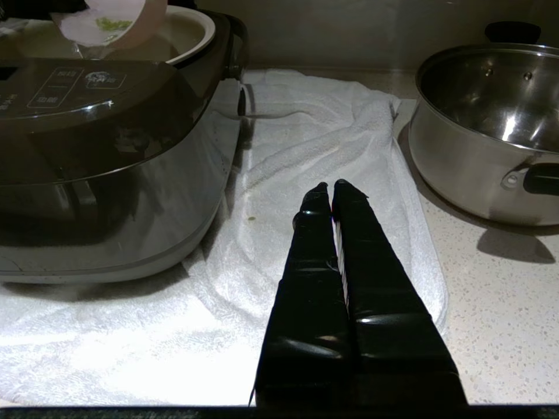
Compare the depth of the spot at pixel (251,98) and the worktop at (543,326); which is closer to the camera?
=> The worktop at (543,326).
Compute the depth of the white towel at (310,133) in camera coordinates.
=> Roughly 50.9 cm.
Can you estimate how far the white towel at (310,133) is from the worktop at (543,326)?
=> Roughly 34.2 cm.
